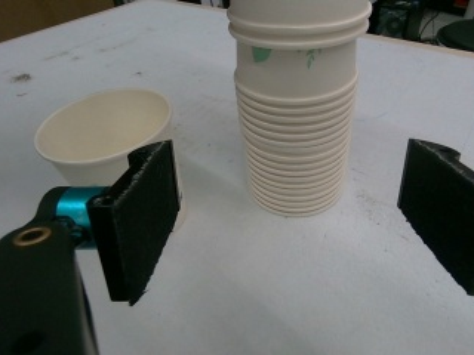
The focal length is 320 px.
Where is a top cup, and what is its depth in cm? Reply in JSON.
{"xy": [291, 18], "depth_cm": 14.1}
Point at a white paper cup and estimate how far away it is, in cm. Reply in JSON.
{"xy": [116, 122], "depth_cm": 20.7}
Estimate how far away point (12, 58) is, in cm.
47.3
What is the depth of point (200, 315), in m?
0.173
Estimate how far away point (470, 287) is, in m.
0.079
